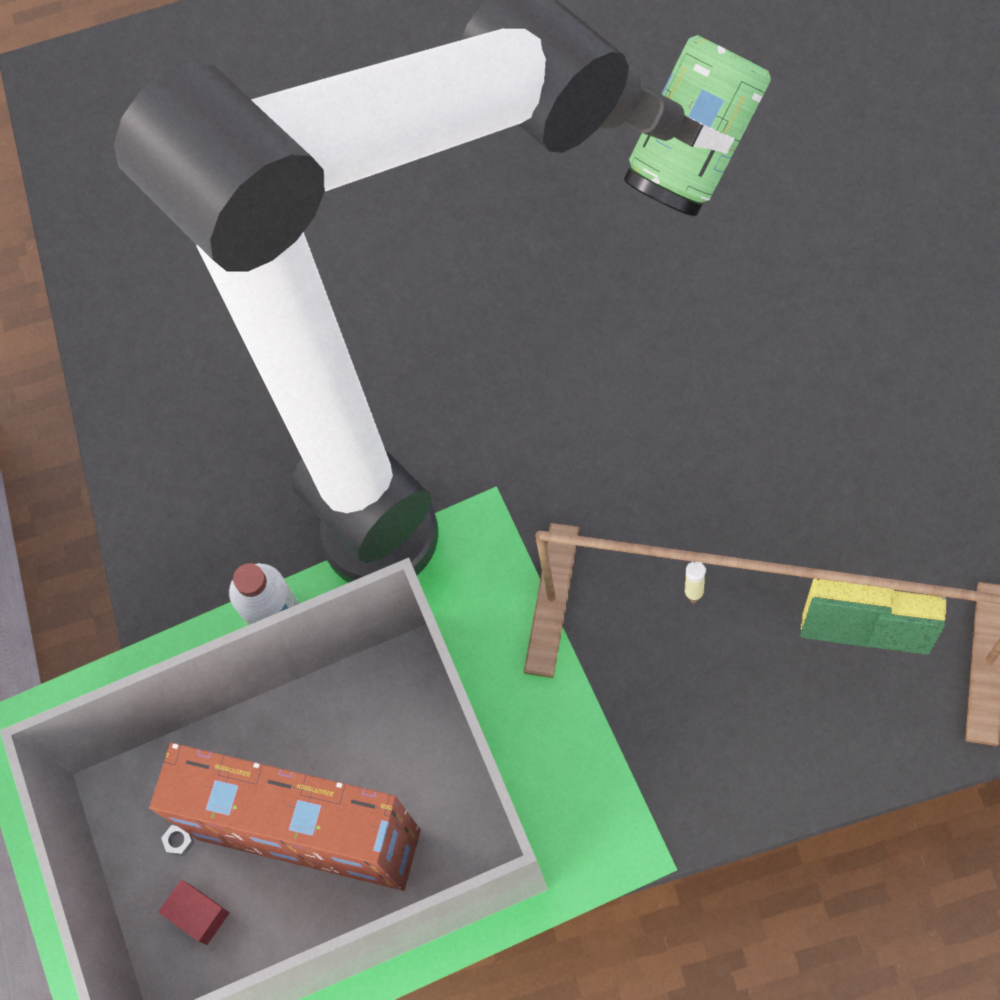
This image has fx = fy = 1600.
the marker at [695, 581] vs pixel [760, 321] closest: the marker at [695, 581]
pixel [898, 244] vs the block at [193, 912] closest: the block at [193, 912]
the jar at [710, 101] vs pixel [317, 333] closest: pixel [317, 333]
